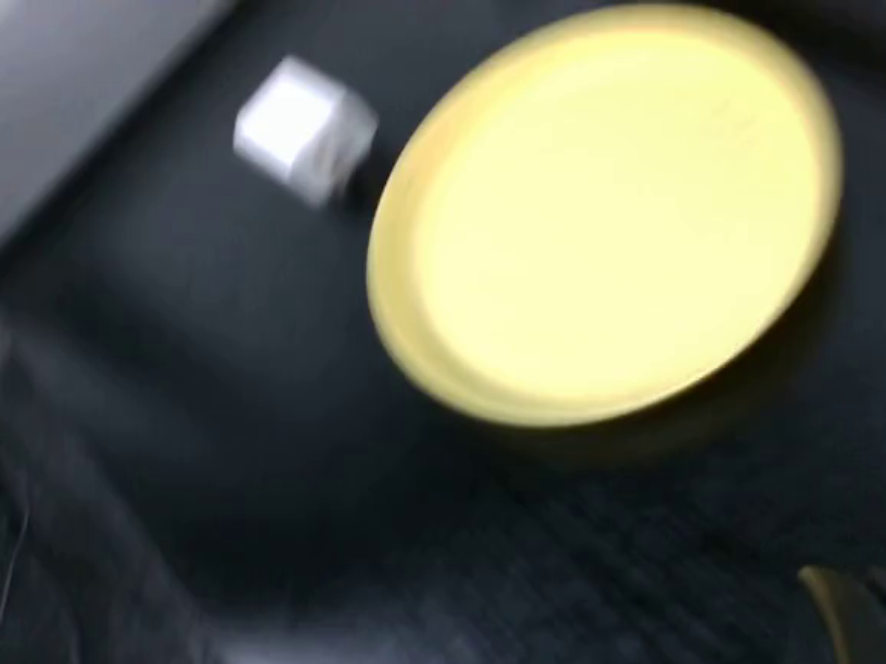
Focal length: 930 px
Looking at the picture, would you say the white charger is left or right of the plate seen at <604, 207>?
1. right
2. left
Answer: 2. left
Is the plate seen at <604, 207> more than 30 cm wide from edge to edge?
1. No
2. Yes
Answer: 1. No
